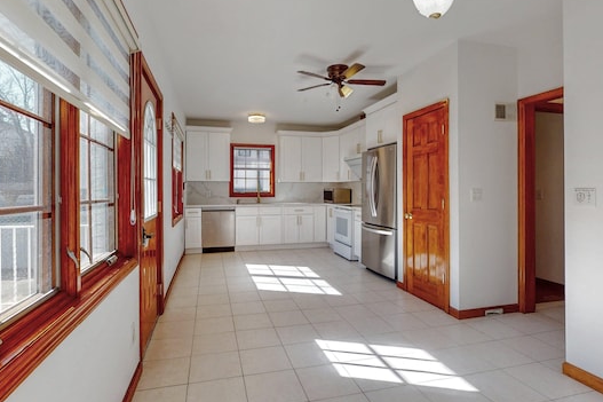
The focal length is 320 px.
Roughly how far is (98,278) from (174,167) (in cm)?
300

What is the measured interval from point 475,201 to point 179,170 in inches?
161

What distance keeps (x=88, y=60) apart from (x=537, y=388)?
9.77 feet

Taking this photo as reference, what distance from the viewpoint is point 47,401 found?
1.00 m

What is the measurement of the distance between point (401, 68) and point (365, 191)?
5.70 ft

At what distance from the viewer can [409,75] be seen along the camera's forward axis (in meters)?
3.79

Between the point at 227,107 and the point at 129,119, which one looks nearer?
the point at 129,119

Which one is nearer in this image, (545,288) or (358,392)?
(358,392)

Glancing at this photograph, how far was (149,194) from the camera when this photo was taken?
2.78 m

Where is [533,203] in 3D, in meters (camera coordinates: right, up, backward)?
(2.28, -0.01, -3.26)

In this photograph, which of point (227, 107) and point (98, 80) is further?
point (227, 107)

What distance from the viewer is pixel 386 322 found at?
303 centimetres

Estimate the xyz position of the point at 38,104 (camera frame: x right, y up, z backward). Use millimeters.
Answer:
(-949, 348, -1127)

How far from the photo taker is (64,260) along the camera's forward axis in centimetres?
129

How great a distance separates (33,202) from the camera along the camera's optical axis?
111cm

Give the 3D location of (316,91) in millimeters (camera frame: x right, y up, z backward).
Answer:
(202, 1562, -4533)

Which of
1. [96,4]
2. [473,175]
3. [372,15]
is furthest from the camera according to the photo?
[473,175]

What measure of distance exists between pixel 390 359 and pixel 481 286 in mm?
1407

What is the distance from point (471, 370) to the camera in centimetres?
225

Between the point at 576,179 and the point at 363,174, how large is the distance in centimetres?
277

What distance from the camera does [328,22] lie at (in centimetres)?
268

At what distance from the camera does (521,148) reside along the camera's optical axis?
3227 millimetres

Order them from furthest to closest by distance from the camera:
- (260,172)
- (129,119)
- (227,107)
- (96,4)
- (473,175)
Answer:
(260,172) → (227,107) → (473,175) → (129,119) → (96,4)
